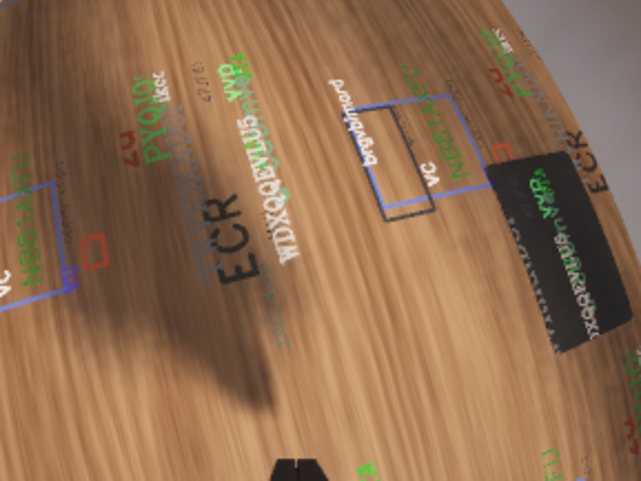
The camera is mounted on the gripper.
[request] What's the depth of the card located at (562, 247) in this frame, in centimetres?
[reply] 19.2 cm
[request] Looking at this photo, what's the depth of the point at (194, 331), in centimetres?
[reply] 15.8 cm
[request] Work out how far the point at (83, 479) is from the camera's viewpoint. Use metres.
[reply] 0.134 m
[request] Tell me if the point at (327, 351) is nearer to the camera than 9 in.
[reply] yes
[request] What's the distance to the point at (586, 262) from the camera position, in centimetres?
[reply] 19.2 cm
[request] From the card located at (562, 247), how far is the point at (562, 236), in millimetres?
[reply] 5 mm
